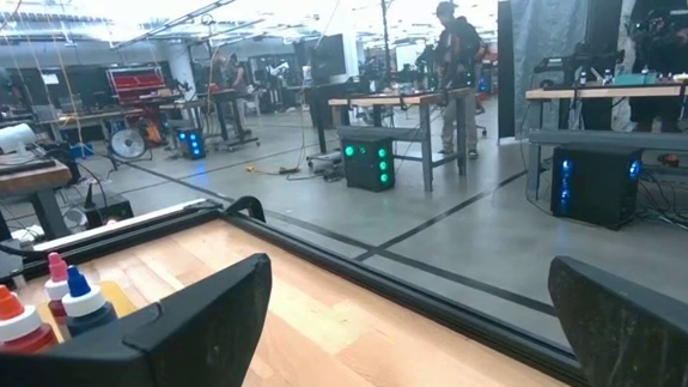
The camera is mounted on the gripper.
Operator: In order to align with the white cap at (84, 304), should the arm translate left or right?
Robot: Left, I think.
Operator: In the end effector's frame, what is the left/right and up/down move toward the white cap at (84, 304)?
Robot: It's 255 millimeters left and 126 millimeters down in the gripper's frame.
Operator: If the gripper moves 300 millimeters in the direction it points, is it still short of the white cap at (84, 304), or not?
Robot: no
